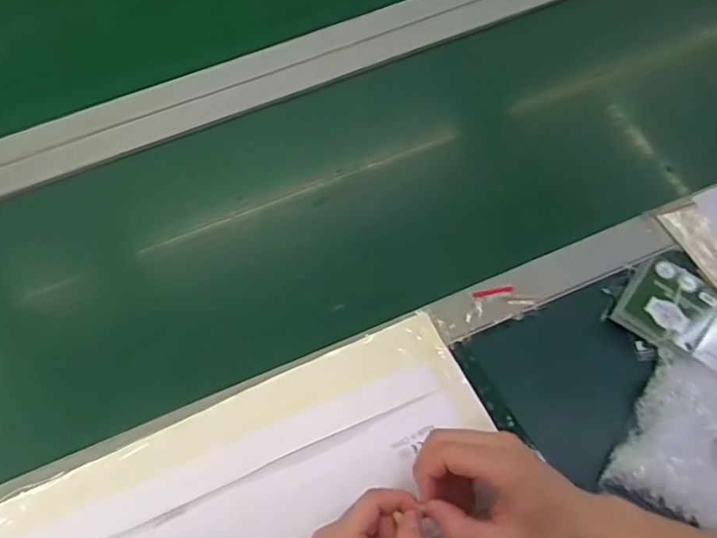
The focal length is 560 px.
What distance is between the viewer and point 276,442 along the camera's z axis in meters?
0.476

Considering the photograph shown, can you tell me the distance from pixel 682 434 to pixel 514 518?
0.166m

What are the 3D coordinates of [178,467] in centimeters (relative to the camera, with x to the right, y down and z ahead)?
(-15.1, 16.6, 45.7)

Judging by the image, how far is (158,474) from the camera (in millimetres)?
451

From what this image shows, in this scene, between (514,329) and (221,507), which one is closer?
(221,507)

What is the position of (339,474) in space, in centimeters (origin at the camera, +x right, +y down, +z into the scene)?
(-1.7, 17.0, 46.2)

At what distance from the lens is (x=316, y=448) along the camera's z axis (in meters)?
0.476

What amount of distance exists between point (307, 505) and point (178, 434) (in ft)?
0.402

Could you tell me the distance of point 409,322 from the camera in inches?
20.37

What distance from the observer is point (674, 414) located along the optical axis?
466mm

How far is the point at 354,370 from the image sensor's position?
0.492 meters

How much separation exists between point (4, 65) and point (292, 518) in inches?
28.25

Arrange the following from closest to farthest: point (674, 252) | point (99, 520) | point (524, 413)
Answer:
point (99, 520) → point (524, 413) → point (674, 252)

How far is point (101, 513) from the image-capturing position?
43.4cm

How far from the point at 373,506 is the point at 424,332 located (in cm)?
16.8

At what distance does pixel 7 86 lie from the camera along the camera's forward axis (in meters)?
0.761

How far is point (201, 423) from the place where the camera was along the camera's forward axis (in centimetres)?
46.9

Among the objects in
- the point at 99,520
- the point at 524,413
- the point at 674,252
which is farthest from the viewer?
the point at 674,252

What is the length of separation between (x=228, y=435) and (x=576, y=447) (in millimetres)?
288

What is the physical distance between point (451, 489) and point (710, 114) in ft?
3.641

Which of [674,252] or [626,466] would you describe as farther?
[674,252]

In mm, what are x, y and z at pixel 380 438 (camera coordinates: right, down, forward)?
(18, 142, 473)

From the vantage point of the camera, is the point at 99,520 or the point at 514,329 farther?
the point at 514,329
